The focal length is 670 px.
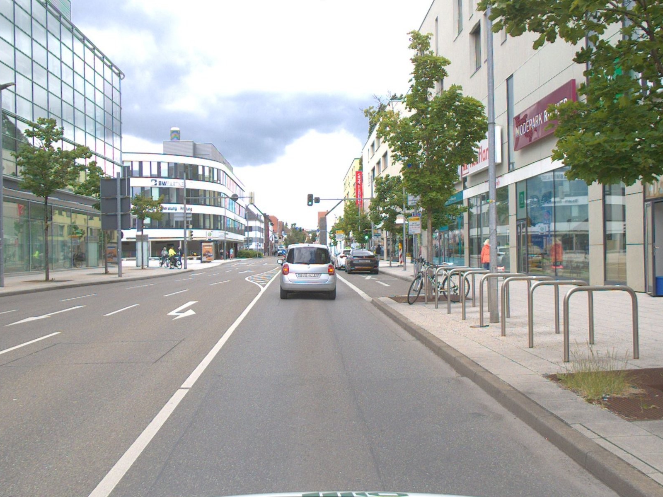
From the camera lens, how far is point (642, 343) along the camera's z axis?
806cm

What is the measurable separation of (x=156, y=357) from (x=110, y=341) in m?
2.17

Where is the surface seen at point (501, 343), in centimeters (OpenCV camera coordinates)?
(243, 130, 961)

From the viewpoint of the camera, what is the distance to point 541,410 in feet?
19.6

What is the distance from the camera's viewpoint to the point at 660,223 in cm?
1678

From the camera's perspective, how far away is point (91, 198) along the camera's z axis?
136 ft

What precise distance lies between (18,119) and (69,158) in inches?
314

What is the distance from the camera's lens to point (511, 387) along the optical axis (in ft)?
22.3

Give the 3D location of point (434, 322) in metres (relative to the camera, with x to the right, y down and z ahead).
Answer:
(1.93, 1.32, 12.54)

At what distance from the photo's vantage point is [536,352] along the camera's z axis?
8897mm

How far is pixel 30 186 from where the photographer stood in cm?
3117

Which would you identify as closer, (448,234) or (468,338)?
(468,338)

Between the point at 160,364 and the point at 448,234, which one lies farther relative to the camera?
the point at 448,234

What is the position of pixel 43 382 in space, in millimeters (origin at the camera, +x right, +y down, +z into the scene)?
(-3303, 1463, 7620)

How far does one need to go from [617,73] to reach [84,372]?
679cm

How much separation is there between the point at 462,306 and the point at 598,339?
584cm

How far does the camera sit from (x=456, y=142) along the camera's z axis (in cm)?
1708

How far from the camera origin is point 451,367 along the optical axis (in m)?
8.73

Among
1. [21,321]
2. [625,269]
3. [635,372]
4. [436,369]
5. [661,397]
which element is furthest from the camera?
[625,269]

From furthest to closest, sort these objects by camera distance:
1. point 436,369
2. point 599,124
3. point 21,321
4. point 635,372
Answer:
point 21,321, point 436,369, point 635,372, point 599,124

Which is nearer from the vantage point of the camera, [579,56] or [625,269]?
[579,56]

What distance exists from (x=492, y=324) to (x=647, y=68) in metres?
5.89

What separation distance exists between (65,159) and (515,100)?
68.5ft
